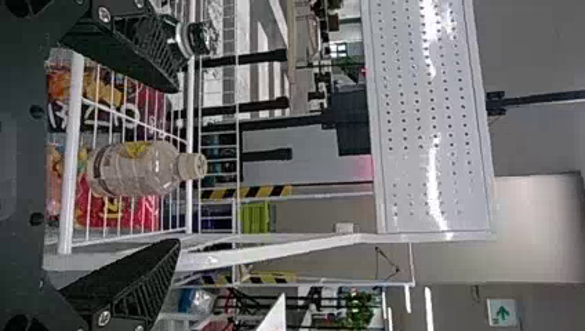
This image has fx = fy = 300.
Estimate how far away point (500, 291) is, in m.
2.477
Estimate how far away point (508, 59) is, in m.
2.499
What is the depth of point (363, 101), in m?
1.494
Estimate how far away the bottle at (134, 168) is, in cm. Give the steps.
Physical span ~ 12.6 cm
Opposite edges: (87, 170), (205, 166)
Span in the image = sqrt((205 - 87)**2 + (170 - 166)**2) = 118 px
Depth = focal length * physical span / span in the image = 300 * 12.6 / 118 = 32.0 cm
